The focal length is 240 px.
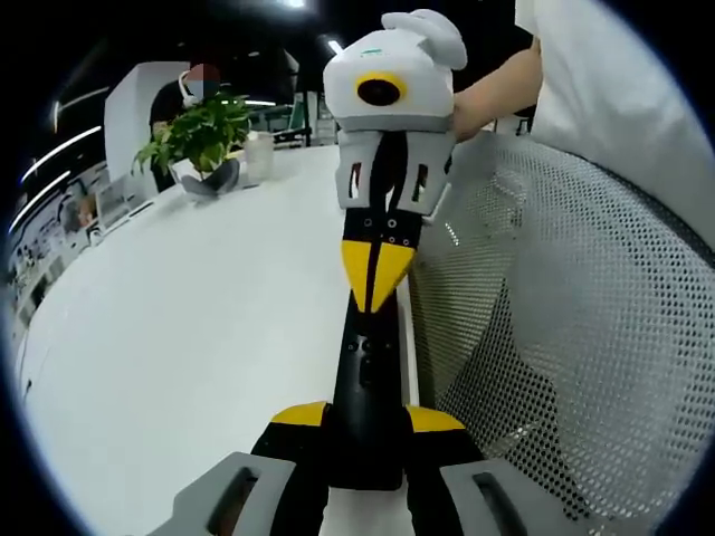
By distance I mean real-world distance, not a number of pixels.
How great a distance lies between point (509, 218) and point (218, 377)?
0.914ft

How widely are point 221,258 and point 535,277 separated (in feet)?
1.10

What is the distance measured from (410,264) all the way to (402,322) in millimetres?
52

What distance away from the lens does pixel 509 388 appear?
14.6 centimetres

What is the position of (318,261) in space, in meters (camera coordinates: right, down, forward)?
(-0.054, -0.026, 0.247)

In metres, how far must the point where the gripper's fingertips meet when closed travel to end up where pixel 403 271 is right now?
0.07

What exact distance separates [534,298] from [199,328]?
284 millimetres

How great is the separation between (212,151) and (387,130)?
59.2 cm

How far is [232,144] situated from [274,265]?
0.53 m

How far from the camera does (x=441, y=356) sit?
0.19 meters

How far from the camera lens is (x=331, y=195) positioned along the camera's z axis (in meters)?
0.43

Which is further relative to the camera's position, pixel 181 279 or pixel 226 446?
pixel 181 279

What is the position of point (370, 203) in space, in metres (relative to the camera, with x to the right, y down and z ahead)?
(0.001, -0.054, 0.149)

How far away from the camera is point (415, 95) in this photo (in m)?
0.10

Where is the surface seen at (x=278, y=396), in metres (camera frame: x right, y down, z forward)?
(-0.057, 0.070, 0.130)

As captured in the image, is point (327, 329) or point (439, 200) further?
point (327, 329)

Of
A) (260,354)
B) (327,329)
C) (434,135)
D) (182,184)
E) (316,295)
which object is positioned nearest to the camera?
(434,135)

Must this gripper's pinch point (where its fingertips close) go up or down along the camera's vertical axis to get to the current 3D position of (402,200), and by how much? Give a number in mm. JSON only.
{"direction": "up", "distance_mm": 105}

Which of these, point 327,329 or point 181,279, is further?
point 181,279

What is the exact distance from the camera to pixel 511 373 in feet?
0.49

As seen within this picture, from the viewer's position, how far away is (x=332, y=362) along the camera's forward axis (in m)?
0.15

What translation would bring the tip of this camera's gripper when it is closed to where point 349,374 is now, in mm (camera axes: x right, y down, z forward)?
(-9, 1, 7)

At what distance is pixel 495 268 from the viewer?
19.5 centimetres

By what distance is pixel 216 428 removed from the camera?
10.5 centimetres

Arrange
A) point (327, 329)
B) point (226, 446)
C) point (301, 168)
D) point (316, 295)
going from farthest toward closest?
point (301, 168) → point (316, 295) → point (327, 329) → point (226, 446)

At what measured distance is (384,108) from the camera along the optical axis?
11.1cm

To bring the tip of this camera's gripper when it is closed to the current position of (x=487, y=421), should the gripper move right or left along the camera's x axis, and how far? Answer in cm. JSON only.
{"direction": "right", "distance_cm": 9.5}
